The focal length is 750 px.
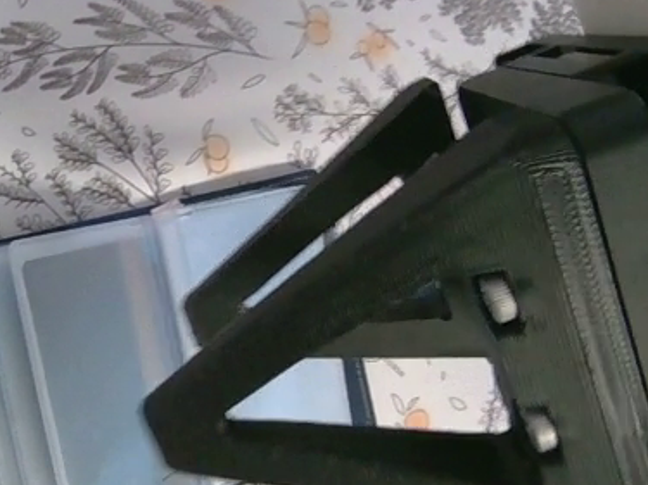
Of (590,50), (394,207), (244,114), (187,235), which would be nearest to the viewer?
(394,207)

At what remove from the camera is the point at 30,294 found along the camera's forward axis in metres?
0.218

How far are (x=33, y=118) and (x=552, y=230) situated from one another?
0.178m

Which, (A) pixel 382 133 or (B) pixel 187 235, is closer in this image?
(A) pixel 382 133

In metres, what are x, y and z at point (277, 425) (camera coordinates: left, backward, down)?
(0.008, -0.130, 0.032)

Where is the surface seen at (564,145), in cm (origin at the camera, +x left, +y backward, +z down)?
(-2.8, -10.0, -1.2)

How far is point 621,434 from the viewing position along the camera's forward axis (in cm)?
11.0

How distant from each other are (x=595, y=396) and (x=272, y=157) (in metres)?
0.189

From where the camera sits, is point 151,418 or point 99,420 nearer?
point 151,418

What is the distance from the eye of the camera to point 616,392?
10.8 cm

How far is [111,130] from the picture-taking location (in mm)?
243

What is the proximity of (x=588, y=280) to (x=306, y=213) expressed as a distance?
0.263ft

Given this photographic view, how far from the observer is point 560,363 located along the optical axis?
0.109m

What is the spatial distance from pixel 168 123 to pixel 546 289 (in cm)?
17.8

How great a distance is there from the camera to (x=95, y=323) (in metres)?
0.231

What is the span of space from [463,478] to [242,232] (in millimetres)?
158

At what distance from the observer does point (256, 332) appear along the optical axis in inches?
4.74

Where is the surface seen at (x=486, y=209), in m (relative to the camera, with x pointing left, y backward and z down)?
(-0.020, -0.103, -0.004)

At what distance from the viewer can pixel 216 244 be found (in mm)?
258

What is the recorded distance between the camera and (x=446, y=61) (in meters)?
0.338

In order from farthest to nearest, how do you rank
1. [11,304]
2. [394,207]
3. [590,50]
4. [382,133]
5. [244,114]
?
[244,114]
[11,304]
[382,133]
[590,50]
[394,207]

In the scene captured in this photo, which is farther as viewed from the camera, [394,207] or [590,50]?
[590,50]

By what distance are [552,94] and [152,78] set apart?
171mm
